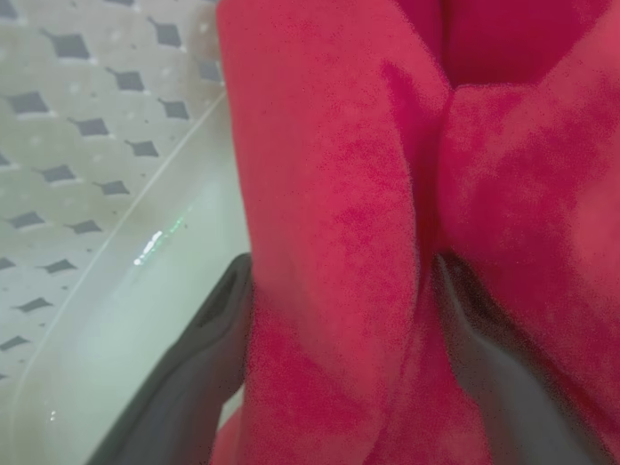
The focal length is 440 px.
**What's the depth to the point at (123, 281)?**
roughly 15 centimeters

**Work out how far the point at (100, 151) is from the point at (132, 292).**
roughly 5 centimeters

**I want to know how far the point at (197, 20) is from the point at (82, 20).**
roughly 3 centimeters

**I'd like to know how much farther the point at (100, 151) is than the point at (82, 20) from where the camera is.**
roughly 3 centimeters

**How distant is the point at (174, 187) from the point at (123, 281)?**
roughly 3 centimeters

